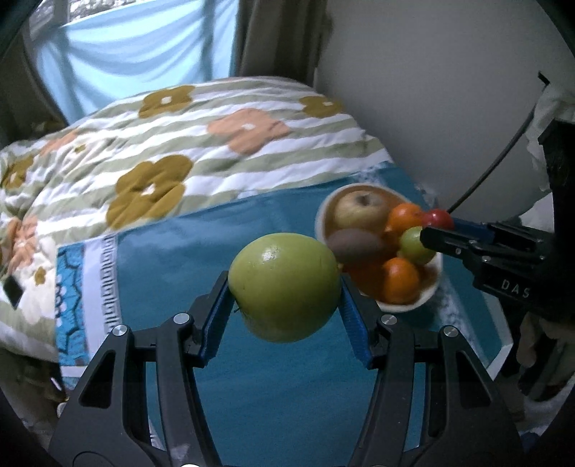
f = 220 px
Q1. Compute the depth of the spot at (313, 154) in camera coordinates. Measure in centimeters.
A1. 70.5 centimetres, roughly.

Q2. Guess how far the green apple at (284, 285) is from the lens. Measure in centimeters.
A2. Close to 8.2 centimetres.

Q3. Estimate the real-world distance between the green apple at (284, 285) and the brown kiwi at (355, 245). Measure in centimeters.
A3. roughly 15.7 centimetres

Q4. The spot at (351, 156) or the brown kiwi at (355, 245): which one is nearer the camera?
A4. The brown kiwi at (355, 245), it seems.

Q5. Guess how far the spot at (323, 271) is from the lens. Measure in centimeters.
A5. Close to 9.0 centimetres.

